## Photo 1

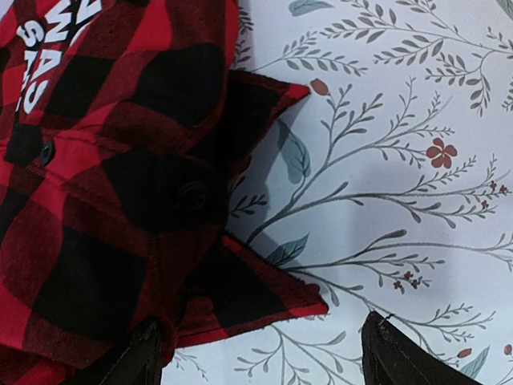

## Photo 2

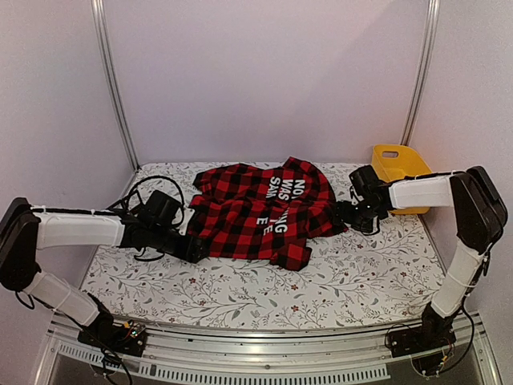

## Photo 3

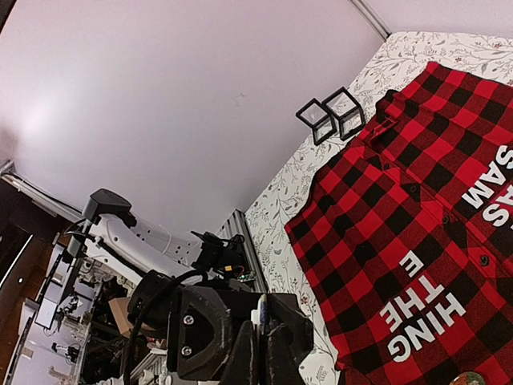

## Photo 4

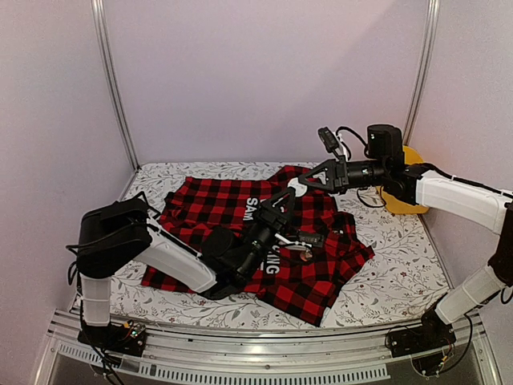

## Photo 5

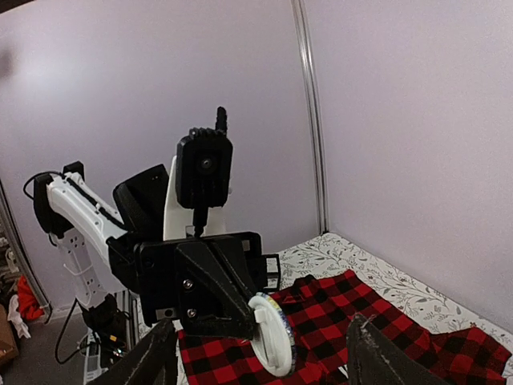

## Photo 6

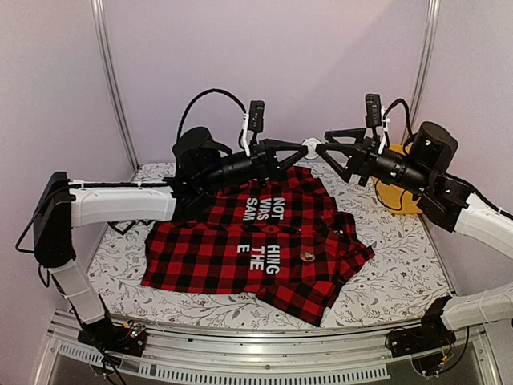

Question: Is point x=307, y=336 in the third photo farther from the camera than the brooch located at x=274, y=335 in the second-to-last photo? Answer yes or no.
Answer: Yes.

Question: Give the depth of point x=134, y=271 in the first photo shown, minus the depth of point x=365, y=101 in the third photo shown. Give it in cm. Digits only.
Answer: -51

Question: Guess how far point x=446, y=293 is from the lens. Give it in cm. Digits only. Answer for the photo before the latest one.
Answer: 54

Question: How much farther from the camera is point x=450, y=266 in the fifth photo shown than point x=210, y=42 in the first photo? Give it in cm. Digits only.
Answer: 42

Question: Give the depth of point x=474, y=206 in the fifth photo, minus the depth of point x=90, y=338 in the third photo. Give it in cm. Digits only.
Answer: -232

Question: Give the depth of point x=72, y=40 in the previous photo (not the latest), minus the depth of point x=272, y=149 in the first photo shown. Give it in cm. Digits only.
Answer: 42

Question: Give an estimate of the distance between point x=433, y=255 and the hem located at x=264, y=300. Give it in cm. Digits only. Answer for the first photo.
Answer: 8

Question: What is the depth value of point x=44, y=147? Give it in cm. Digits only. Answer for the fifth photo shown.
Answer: 58

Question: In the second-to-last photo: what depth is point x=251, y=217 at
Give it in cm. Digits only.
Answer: 89

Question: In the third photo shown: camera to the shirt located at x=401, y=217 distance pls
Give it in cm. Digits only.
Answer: 38

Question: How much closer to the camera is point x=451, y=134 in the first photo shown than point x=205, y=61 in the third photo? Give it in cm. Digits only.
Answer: 54

